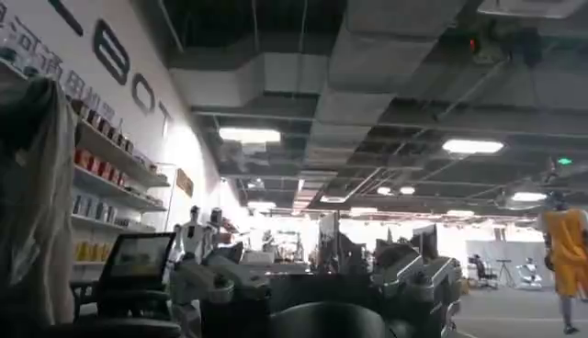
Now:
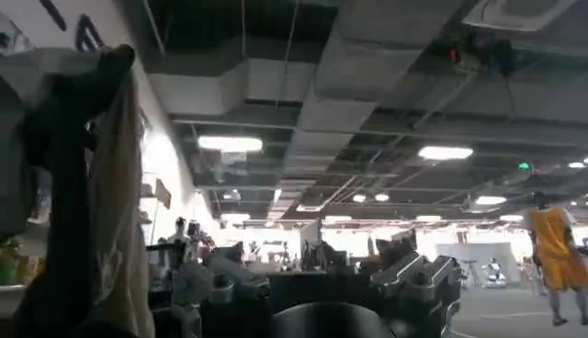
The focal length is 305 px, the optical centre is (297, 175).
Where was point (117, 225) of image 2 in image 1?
moved
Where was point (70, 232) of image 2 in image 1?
moved
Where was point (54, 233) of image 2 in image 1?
moved
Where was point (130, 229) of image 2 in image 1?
moved
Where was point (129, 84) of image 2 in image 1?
moved
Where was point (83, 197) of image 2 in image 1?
moved
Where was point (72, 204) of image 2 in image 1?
moved
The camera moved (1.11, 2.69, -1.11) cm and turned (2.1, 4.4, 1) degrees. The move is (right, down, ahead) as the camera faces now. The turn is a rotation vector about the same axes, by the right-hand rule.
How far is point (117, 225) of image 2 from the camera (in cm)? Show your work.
In image 1: it moved, so can't triangulate
Depth ~ 39.6 cm
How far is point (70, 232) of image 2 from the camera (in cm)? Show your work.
In image 1: it moved, so can't triangulate
Depth ~ 30.0 cm
